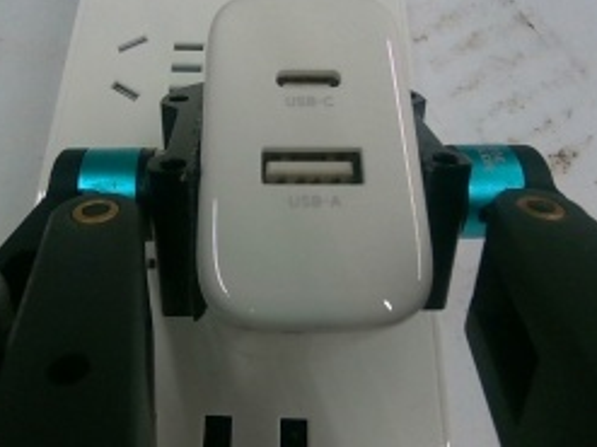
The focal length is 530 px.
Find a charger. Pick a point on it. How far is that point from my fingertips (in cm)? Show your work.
Where the fingertips would meet: at (287, 187), depth ≈ 11.2 cm
Charger: at (310, 158), depth ≈ 8.4 cm
Ahead = object depth - fingertip depth = 8.4 - 11.2 = -2.8 cm
Right of the fingertips ≈ 0.1 cm
Down from the fingertips ≈ -0.6 cm
Straight-line distance = √(ahead² + right² + down²) = √((-2.8)² + 0.1² + (-0.6)²) = 2.9 cm
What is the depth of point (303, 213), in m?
0.079
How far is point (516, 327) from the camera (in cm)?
6.8
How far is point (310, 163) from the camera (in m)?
0.083
